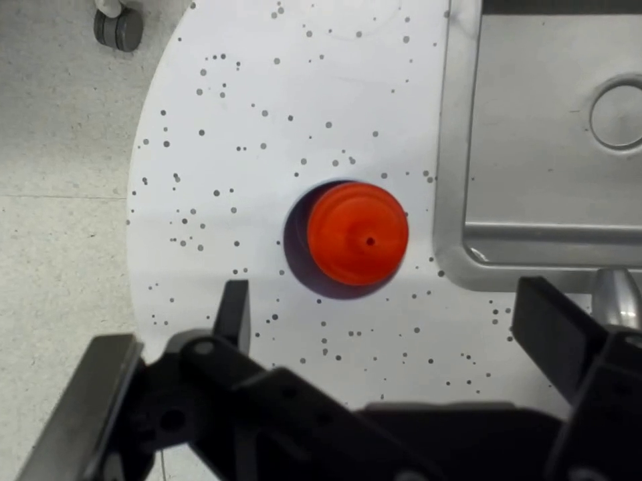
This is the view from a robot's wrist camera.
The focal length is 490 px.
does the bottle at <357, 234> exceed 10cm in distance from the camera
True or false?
True.
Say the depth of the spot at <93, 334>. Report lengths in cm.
About 84.1cm from the camera.
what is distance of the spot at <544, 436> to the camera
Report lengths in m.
Roughly 0.089m.
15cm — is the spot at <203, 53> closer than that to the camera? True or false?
False.
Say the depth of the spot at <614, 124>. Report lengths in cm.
Roughly 30.3cm from the viewpoint.
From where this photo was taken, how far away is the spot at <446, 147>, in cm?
It's roughly 23.8cm from the lens.
